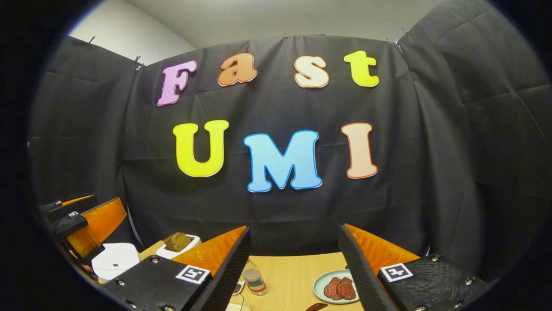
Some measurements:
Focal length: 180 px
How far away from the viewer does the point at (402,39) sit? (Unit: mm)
794

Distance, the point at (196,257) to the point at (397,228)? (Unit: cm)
96.8

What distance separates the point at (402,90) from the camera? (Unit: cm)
79.5

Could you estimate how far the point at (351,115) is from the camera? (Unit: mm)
827

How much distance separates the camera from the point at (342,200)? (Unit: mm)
777

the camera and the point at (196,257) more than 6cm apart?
yes

